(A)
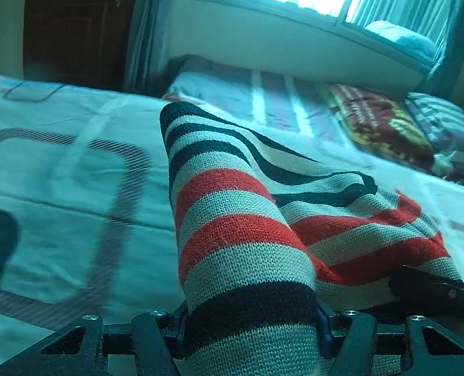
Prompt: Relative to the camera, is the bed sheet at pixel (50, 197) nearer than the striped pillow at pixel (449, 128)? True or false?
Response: True.

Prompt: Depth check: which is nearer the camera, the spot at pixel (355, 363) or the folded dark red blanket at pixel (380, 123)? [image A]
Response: The spot at pixel (355, 363).

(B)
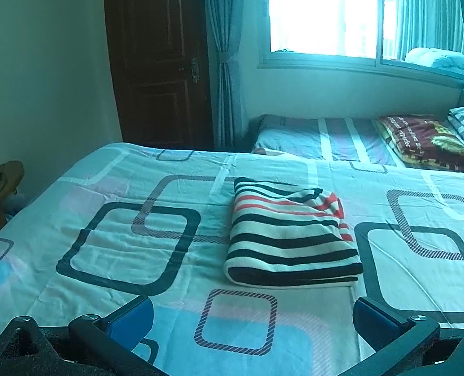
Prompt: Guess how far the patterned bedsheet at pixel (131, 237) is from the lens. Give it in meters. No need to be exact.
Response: 0.60 m.

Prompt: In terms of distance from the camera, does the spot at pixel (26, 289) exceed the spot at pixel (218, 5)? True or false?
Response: False.

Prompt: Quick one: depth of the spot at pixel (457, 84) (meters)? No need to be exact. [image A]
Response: 1.66 m.

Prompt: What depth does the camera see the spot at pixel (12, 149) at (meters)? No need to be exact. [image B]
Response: 1.50 m.

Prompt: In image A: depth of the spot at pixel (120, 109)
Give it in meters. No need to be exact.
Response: 0.44 m.

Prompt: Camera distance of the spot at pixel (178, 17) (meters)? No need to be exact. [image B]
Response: 2.04 m.

